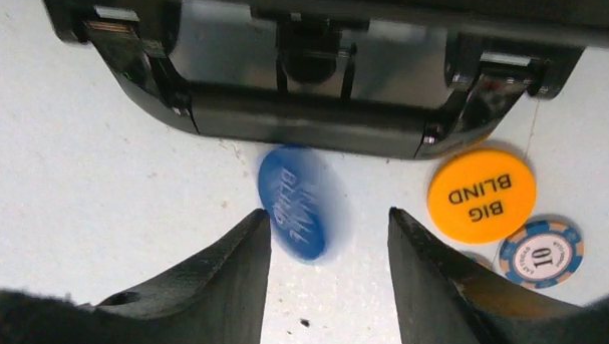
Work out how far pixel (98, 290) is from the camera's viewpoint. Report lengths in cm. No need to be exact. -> Approx. 24 cm
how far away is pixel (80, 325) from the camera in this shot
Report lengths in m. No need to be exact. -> Approx. 0.04 m
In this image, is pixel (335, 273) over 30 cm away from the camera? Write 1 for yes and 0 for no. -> 0
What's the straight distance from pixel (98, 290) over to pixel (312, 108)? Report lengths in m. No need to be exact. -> Approx. 0.17 m
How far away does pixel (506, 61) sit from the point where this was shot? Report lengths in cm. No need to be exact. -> Approx. 13 cm
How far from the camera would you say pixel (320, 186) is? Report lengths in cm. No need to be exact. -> Approx. 20 cm
